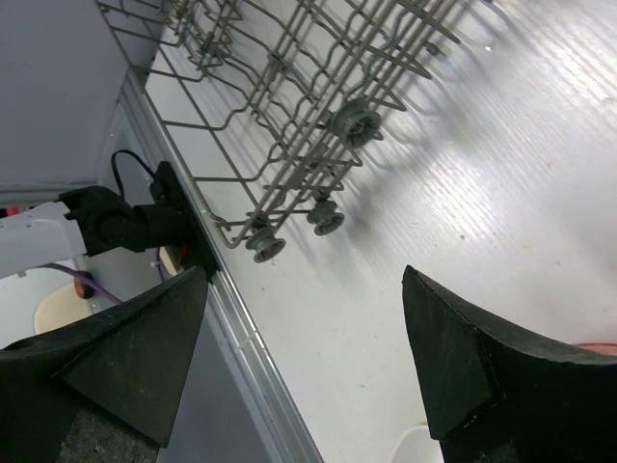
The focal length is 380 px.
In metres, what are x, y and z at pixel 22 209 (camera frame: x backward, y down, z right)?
(-0.722, -0.038, -0.567)

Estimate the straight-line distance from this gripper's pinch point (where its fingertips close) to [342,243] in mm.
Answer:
218

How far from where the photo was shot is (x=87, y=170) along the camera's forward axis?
2.555 ft

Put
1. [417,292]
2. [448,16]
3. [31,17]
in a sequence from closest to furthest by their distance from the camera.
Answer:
[417,292] < [448,16] < [31,17]

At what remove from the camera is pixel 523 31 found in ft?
0.800

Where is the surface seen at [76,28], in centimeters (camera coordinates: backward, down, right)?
(-55.0, -29.5, -35.2)

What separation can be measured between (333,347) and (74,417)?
0.336 metres

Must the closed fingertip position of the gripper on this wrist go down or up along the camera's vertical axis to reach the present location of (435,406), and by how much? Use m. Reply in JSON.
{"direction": "down", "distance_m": 0.031}

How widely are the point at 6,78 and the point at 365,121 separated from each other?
60.7cm

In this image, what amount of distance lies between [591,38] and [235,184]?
36.6 centimetres

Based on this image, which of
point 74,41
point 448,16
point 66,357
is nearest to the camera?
point 66,357

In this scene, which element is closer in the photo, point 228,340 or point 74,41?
point 228,340

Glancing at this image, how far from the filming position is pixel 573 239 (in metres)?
0.237

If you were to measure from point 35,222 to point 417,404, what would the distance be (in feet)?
1.439

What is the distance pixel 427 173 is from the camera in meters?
0.299

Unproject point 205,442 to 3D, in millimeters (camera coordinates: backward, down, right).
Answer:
(-593, 336, -175)

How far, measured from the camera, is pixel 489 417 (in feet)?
0.239

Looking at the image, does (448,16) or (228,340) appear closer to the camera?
(448,16)

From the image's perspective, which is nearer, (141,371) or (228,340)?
(141,371)

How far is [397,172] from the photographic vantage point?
31.7 centimetres

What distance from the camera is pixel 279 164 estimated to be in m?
0.413

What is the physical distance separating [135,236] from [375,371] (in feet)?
1.115

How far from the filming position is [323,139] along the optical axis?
26.0 cm

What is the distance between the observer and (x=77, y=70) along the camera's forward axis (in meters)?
0.602

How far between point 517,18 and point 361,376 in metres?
0.319

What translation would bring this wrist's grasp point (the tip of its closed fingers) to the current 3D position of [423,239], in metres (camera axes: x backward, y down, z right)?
(-0.158, -0.010, 0.092)

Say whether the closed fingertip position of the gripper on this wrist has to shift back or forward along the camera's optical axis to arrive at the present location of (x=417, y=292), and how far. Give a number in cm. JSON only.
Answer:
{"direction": "back", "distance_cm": 2.5}
